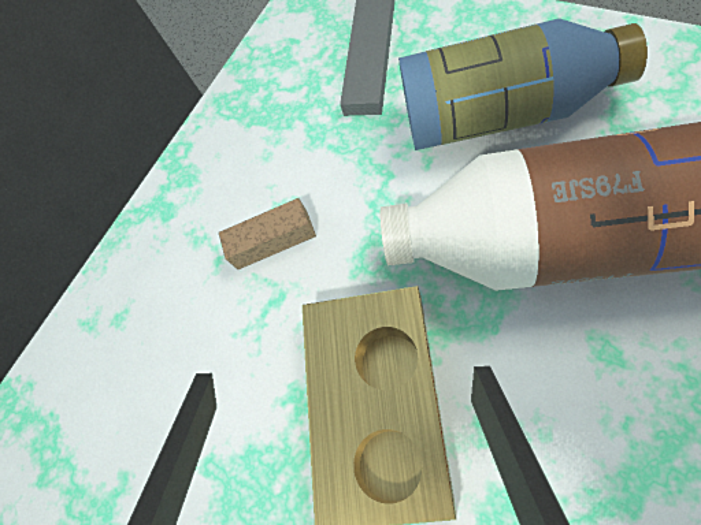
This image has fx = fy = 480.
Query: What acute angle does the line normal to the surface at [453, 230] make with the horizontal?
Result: About 48°
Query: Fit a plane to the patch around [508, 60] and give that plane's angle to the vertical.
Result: About 73°
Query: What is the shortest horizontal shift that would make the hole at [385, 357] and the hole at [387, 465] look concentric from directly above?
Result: About 1.9 inches
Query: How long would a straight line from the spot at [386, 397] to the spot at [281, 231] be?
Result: About 4.3 inches
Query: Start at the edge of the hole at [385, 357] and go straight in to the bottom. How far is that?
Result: About 0.7 inches
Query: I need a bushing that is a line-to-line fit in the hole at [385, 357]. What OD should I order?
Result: About 1.2 inches
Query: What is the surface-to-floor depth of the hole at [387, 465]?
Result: About 0.6 inches
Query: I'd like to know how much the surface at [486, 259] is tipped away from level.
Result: About 63°
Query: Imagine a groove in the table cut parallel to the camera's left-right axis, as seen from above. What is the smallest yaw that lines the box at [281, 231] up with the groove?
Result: About 20°
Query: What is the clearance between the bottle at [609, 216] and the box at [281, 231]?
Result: About 1.8 inches
